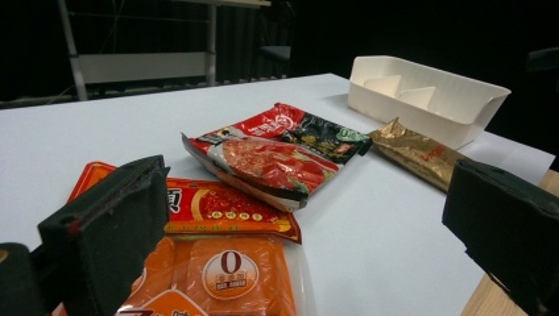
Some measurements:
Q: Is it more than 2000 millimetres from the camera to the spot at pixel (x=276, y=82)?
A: no
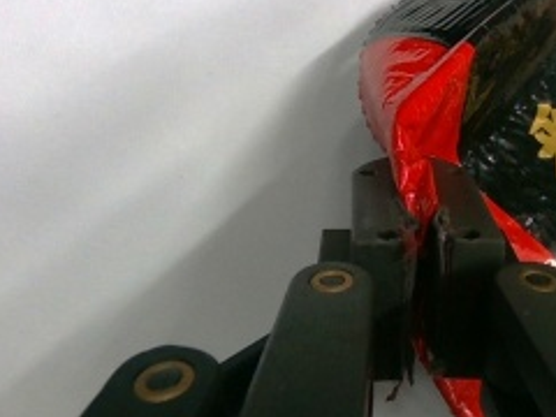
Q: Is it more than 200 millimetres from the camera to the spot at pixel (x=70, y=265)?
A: no
